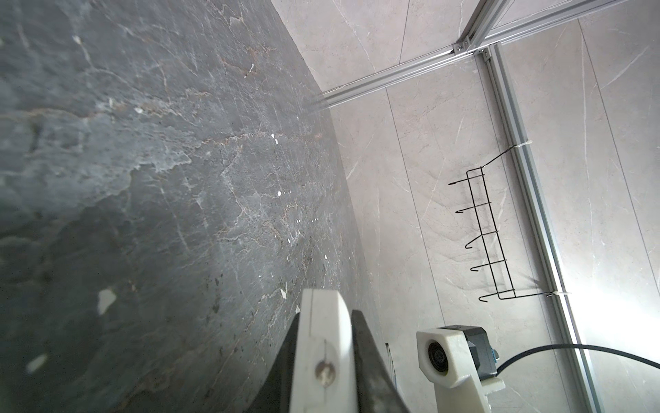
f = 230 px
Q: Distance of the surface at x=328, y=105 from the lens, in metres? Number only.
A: 0.734
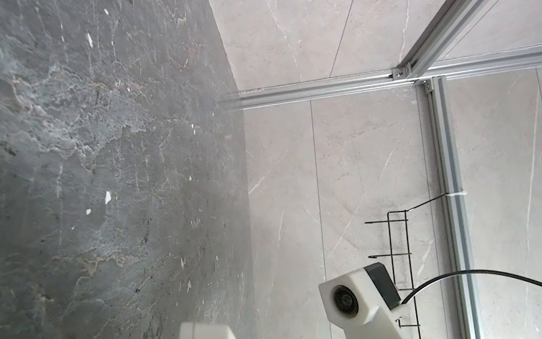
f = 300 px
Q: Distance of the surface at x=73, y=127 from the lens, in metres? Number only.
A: 0.113
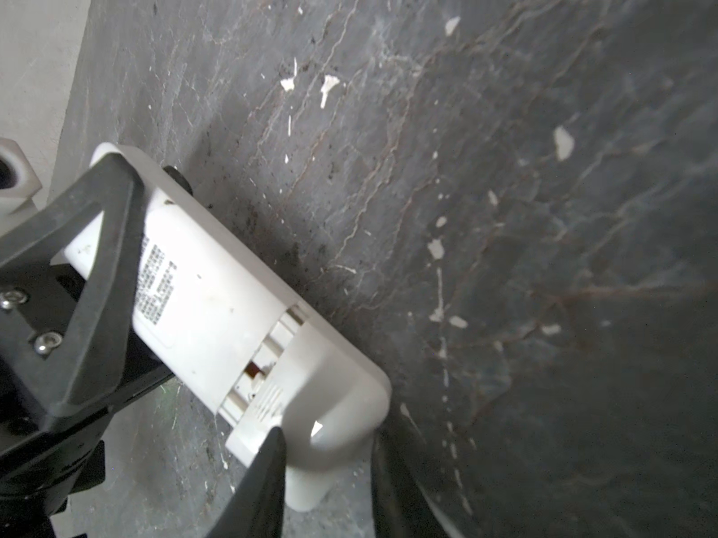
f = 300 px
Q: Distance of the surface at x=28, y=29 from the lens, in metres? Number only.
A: 0.325
